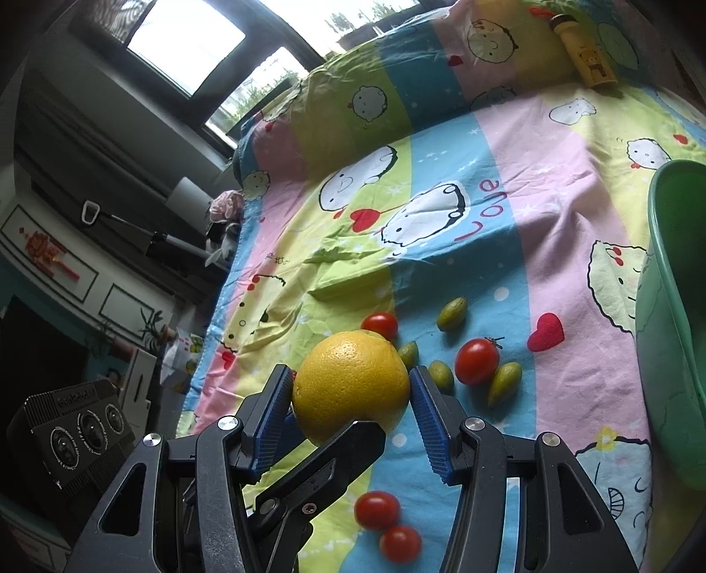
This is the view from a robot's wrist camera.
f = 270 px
The depth at the point at x=146, y=129 is 85.5 cm.
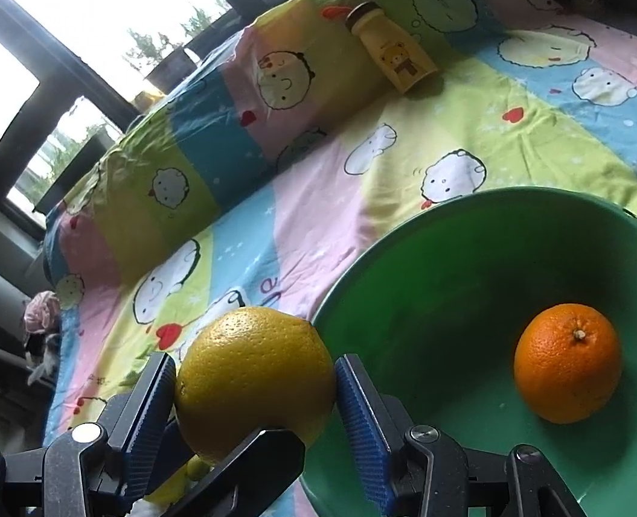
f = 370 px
The depth at the point at x=531, y=100 is 33.7 cm.
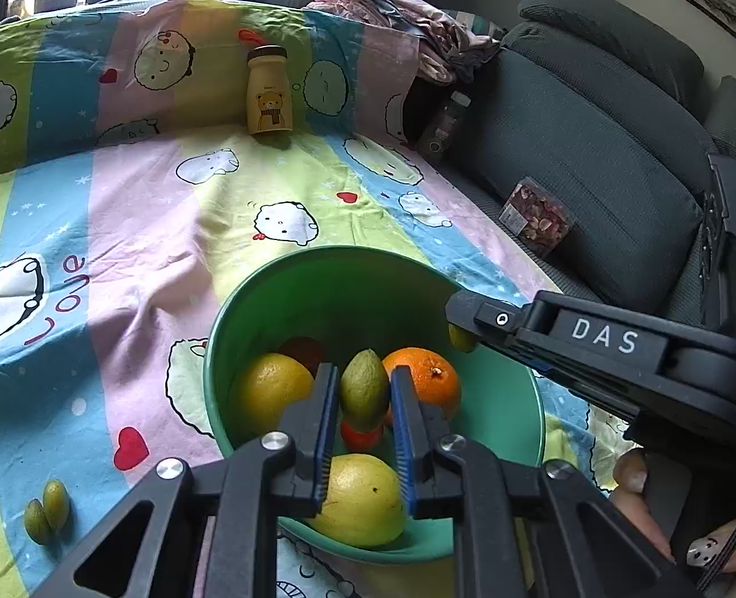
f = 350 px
The depth at the point at x=361, y=146 is 58.0 cm.
